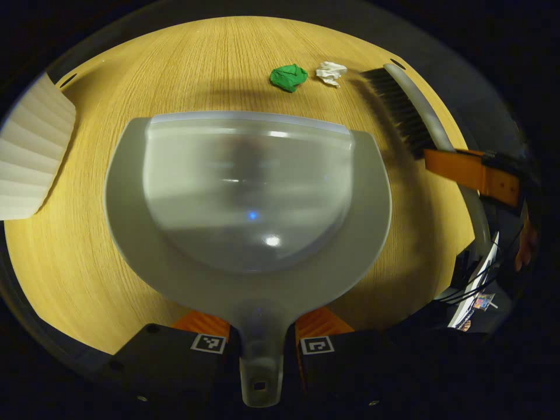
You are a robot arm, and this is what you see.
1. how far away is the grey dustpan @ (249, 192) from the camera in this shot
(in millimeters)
152
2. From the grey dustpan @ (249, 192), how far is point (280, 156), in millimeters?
45
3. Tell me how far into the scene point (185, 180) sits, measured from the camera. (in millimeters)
139
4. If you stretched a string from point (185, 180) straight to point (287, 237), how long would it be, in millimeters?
102
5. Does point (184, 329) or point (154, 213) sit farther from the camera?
point (154, 213)
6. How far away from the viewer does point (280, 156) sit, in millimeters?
156
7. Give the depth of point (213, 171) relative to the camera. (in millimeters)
145
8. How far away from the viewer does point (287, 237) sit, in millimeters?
153
